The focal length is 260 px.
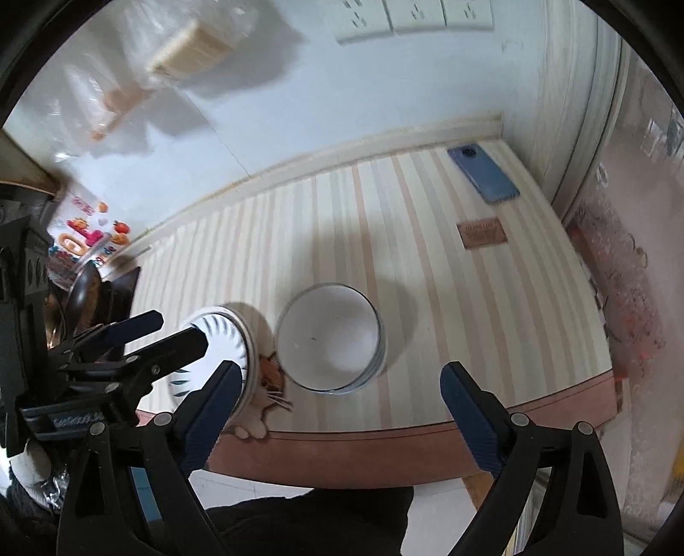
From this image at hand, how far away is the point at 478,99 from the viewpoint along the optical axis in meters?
0.33

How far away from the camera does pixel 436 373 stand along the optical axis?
0.30 metres

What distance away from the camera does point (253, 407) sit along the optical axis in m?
0.34

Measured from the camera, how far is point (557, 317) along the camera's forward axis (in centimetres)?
26.8

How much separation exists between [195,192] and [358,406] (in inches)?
21.36

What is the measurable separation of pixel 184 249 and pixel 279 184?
27.4 cm

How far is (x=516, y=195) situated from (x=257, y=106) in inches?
17.67

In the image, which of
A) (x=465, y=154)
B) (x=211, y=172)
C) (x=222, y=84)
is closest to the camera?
(x=222, y=84)

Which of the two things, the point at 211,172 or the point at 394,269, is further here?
the point at 211,172

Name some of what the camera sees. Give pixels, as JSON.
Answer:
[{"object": "bowls", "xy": [329, 337]}, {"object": "brown band", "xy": [364, 453]}]

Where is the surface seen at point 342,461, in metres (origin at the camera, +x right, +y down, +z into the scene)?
(0.001, 0.216, 0.287)

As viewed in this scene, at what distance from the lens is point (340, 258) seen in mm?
396

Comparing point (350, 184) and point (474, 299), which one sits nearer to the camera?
point (474, 299)

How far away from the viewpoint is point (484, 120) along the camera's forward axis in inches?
14.43

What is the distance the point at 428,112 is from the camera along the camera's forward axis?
1.224 ft

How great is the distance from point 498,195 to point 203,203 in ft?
1.95

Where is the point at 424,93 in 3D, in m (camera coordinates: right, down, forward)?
(0.139, -0.333, 0.337)

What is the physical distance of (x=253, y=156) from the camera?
0.44m
